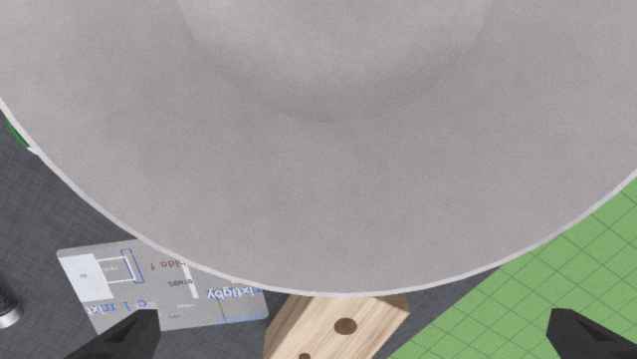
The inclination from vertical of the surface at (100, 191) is 0 deg.
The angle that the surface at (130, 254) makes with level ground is 0 deg.
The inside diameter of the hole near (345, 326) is 1.0 cm.
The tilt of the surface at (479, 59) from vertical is 25 deg.
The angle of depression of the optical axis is 63 deg.
